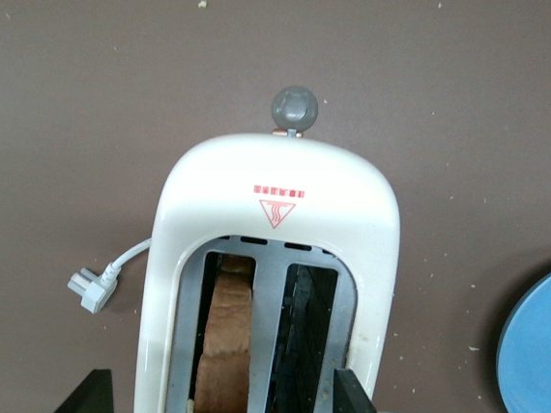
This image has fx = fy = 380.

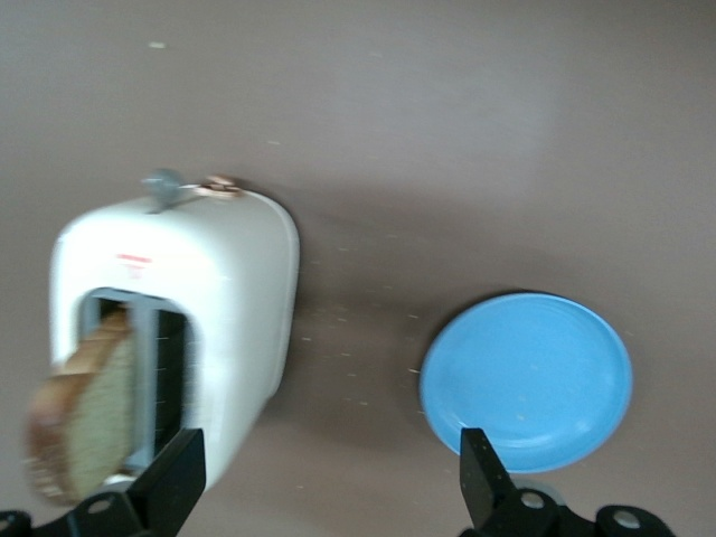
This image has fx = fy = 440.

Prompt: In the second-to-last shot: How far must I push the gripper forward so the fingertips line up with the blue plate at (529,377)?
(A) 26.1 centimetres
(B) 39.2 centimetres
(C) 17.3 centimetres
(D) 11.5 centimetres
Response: C

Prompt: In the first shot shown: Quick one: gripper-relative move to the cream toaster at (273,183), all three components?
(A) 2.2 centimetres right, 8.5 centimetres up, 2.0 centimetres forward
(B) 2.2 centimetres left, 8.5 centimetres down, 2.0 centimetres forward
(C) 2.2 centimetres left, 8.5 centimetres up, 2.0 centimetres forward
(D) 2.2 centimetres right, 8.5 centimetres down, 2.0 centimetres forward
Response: A

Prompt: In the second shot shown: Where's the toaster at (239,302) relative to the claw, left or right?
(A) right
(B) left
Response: B

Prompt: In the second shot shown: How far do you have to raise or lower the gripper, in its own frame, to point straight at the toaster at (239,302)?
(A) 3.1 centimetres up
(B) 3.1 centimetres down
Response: A

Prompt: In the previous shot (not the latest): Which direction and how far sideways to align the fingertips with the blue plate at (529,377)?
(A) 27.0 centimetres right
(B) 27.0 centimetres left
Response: A

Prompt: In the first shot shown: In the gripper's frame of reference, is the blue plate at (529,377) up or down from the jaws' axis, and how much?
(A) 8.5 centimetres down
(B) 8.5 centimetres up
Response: A

